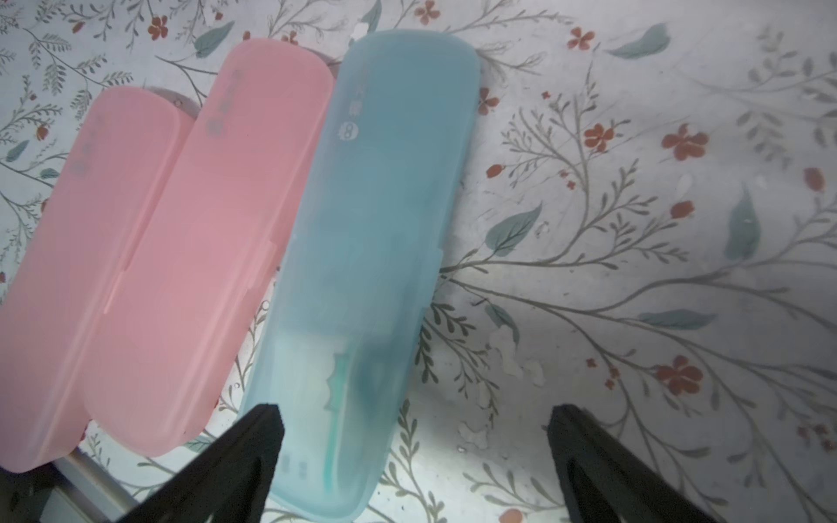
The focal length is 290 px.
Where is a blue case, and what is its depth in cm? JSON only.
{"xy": [376, 235], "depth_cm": 14.1}
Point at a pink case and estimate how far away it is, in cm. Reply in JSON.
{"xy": [216, 254], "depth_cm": 15.7}
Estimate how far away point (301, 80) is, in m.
0.164
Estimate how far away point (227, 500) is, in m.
0.081
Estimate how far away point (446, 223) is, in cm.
14.3
